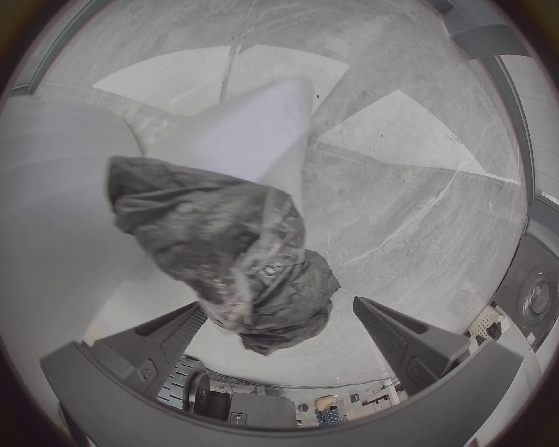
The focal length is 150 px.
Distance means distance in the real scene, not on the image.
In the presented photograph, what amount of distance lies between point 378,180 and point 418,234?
94 millimetres

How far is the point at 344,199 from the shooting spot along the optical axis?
15.1 cm

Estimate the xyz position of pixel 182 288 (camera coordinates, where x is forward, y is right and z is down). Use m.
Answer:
(0.169, -0.124, 0.084)

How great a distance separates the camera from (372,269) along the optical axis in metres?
0.172

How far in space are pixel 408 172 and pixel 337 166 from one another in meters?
0.088

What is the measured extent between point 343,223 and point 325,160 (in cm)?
6.9

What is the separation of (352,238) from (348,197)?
0.152ft

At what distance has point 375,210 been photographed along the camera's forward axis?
0.151m

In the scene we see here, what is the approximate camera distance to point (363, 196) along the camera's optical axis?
0.148m

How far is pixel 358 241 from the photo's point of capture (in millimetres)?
162

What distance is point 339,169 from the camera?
0.143m

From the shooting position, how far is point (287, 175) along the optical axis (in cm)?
11.5

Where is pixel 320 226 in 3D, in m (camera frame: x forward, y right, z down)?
(0.159, 0.045, 0.002)

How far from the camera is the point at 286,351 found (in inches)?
9.28

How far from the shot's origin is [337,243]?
0.163m

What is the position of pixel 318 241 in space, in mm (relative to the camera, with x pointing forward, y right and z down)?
(162, 43, 19)

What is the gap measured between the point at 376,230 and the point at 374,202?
33mm
